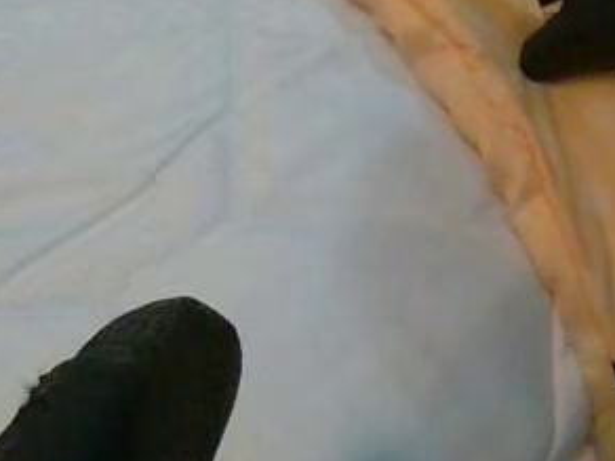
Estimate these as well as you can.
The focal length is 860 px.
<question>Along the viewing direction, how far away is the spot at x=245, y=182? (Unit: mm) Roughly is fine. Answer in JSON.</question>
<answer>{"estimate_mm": 239}</answer>
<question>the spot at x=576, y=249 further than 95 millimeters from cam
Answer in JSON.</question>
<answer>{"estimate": true}</answer>
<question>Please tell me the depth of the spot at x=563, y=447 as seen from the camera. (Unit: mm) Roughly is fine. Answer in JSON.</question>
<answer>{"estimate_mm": 237}</answer>
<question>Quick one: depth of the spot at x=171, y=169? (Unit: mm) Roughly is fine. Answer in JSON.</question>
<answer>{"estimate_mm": 243}</answer>
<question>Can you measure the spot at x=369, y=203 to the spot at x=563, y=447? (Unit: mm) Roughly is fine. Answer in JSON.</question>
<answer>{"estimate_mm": 89}</answer>
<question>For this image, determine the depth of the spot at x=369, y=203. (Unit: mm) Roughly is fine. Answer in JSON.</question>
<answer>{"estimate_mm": 235}</answer>
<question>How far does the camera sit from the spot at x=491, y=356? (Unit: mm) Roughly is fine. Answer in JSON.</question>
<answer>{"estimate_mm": 228}</answer>
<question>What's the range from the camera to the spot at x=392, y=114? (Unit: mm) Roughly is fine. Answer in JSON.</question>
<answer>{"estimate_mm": 246}</answer>
